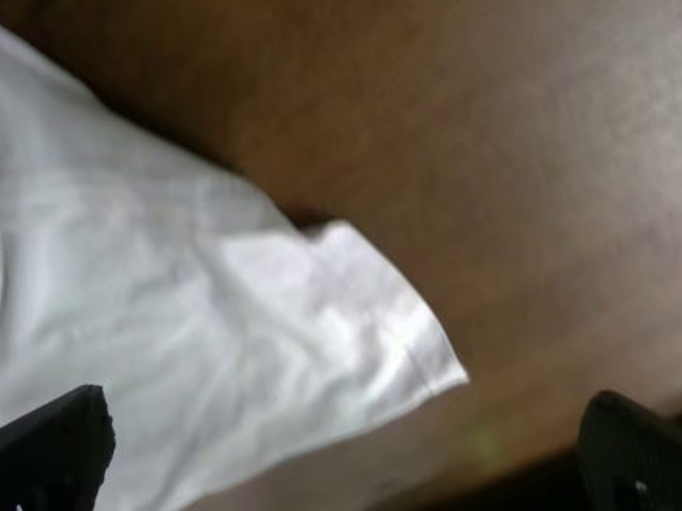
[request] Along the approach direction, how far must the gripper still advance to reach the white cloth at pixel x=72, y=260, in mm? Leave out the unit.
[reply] 106
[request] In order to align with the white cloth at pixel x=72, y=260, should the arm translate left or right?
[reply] left
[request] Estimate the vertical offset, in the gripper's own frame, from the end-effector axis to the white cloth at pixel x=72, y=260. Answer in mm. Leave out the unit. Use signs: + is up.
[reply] -24
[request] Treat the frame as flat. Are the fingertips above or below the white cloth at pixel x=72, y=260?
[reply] below
